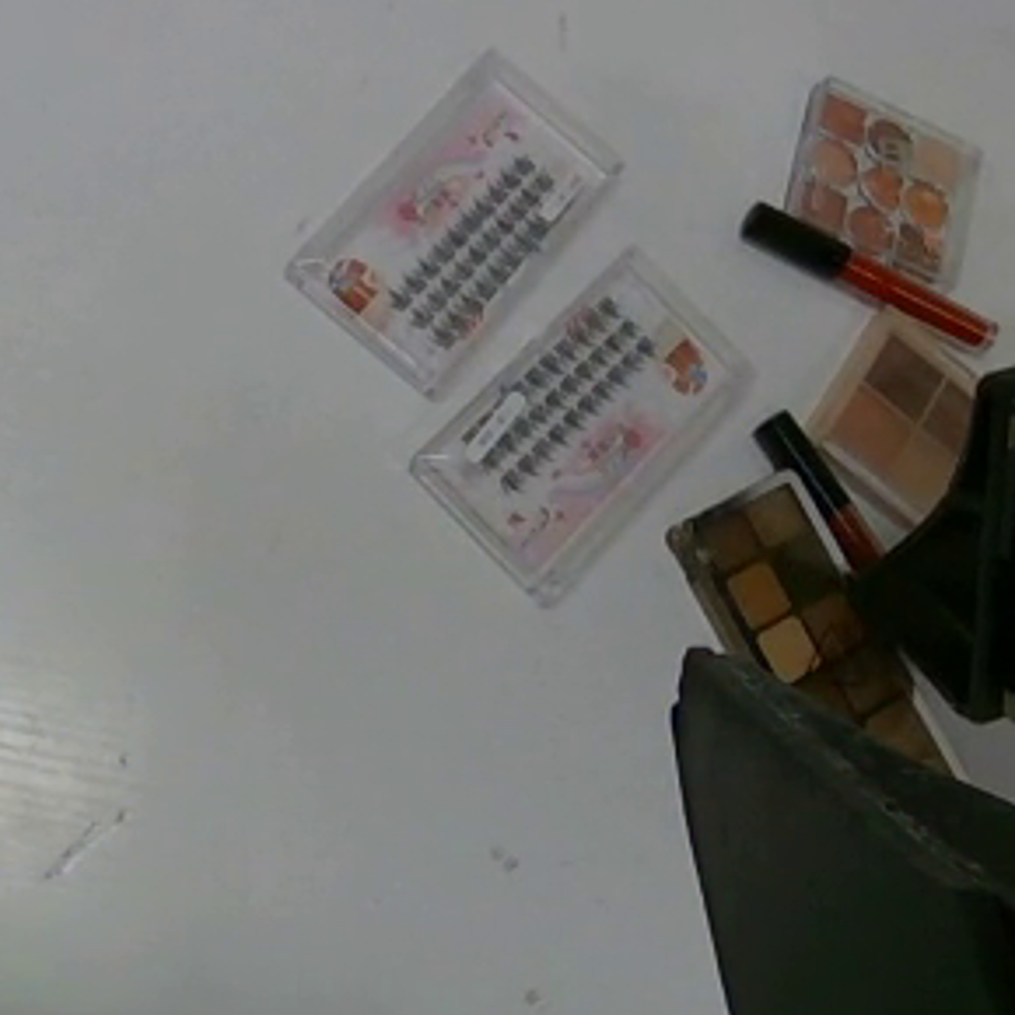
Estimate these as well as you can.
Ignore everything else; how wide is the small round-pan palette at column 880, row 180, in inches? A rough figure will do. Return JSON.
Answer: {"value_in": 3}
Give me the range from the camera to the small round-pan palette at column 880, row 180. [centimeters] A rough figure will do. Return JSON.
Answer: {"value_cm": 52}
